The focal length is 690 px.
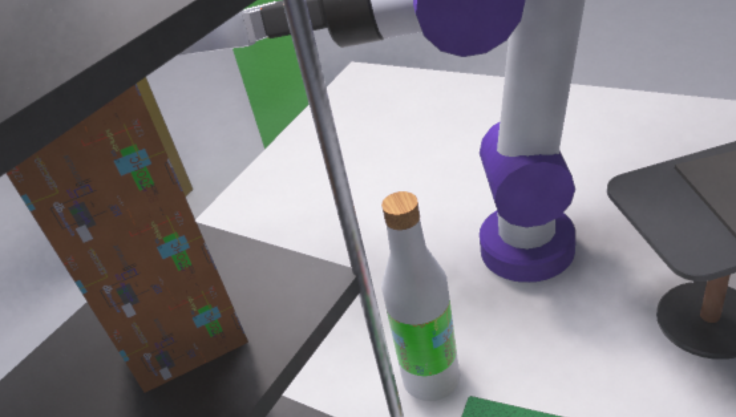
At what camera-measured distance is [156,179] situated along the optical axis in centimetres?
37.0

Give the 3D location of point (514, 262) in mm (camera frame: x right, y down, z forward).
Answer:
(165, 60, 770)

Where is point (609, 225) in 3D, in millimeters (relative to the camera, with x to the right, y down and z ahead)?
(295, 20, 838)

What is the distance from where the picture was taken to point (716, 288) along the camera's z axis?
659mm

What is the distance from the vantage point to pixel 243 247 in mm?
536

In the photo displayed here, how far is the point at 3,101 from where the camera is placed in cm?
26.5

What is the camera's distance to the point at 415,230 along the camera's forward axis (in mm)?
571

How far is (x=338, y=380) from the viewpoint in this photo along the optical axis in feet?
2.382

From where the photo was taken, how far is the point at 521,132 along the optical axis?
68.9 cm

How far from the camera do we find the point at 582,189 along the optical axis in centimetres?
89.9

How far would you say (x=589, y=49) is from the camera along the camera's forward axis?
2.593m
